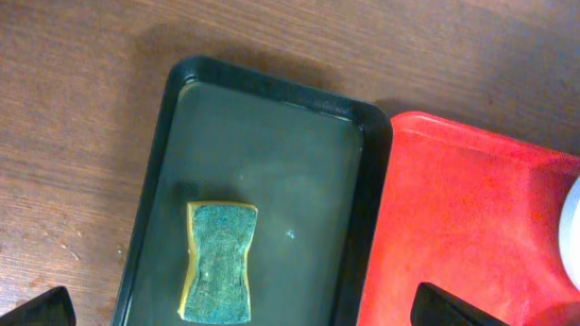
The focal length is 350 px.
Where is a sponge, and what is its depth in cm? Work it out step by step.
Position in the image: (221, 220)
Opposite edges: (213, 323), (221, 202)
Size in the image = √((221 - 213)² + (323 - 202)²) = 121 px
Physical size ≈ 9.5 cm
Distance from the camera = focal length × physical size / size in the image = 350 × 9.5 / 121 = 27.5 cm
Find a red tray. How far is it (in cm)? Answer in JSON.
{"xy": [476, 187], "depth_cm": 34.6}
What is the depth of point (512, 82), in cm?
36.4
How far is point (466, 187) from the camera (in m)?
0.344
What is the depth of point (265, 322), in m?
0.299
